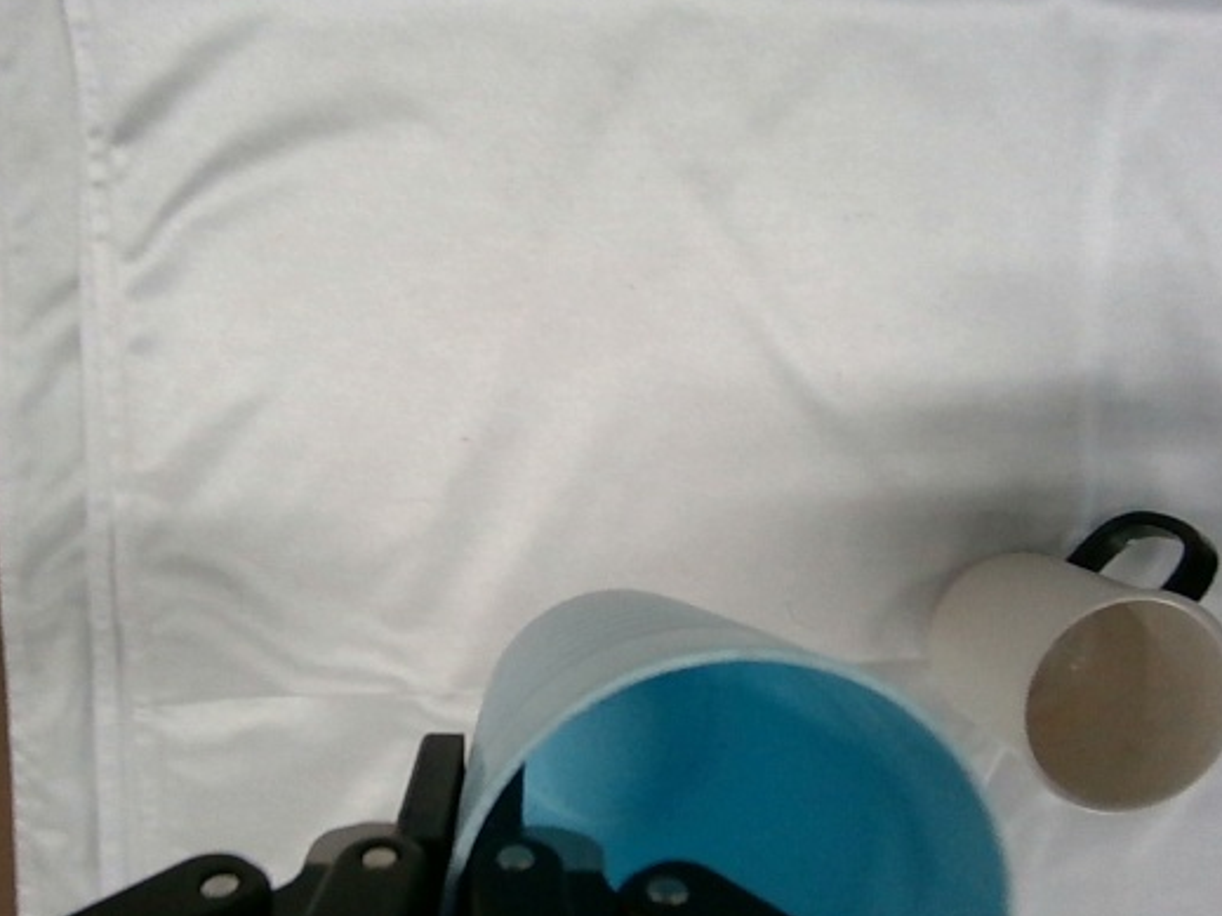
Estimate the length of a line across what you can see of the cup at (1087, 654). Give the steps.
Actual size: about 10.3 cm
Opposite edges: (1056, 559), (1137, 805)
Size in pixels = sqrt((1137 - 1056)^2 + (805 - 559)^2) = 259 px
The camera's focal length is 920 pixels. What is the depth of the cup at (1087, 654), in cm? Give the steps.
Distance from the camera = focal length * actual size / size in pixels = 920 * 10.3 / 259 = 36.6 cm
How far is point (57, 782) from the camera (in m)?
0.432
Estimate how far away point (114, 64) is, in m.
0.386
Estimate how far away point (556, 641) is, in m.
0.183
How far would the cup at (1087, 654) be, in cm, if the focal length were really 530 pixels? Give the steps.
Distance from the camera = focal length * actual size / size in pixels = 530 * 10.3 / 259 = 21.1 cm
